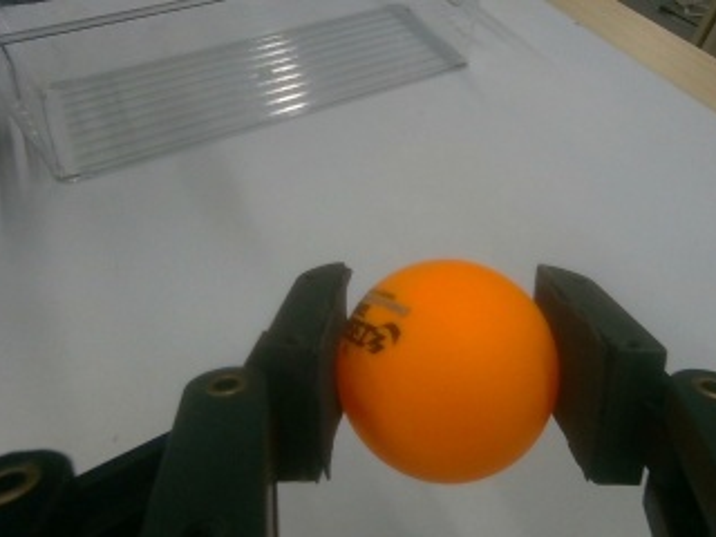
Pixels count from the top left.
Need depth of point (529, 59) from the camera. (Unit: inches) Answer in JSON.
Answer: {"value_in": 12.7}
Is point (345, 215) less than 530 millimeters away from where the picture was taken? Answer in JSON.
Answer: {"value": true}
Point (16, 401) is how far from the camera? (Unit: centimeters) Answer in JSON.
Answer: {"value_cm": 18.9}
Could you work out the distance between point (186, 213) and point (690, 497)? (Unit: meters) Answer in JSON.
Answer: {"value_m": 0.231}
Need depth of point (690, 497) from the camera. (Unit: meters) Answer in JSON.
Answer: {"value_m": 0.059}
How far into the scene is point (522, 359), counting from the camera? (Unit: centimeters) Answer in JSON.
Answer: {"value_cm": 7.5}
